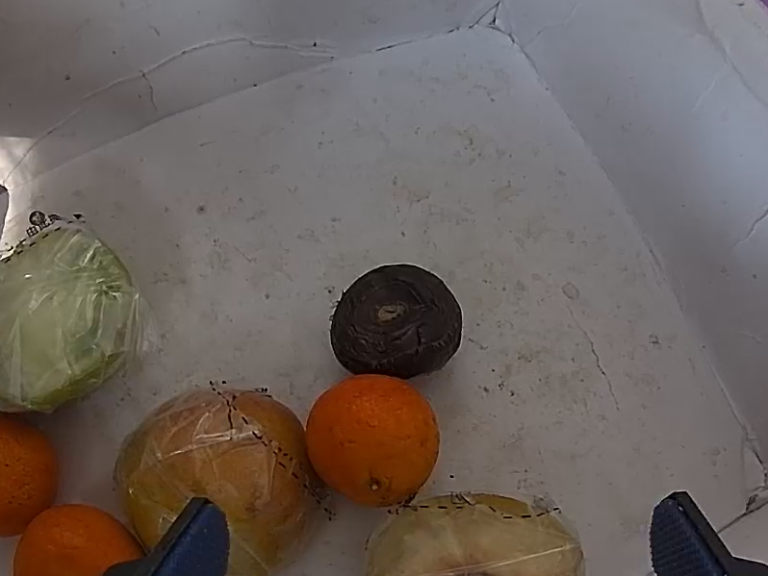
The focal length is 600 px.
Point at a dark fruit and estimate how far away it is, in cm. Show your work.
Position in the image: (397, 323)
Opposite edges: (331, 321), (461, 321)
Size in the image = 461 − 331 = 130 px
Real size ≈ 4.0 cm
Distance = focal length × real size ÷ size in the image = 600 × 4.0 ÷ 130 = 18.5 cm
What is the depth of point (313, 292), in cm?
20.6
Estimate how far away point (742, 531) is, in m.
0.181
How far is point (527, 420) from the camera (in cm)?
19.9
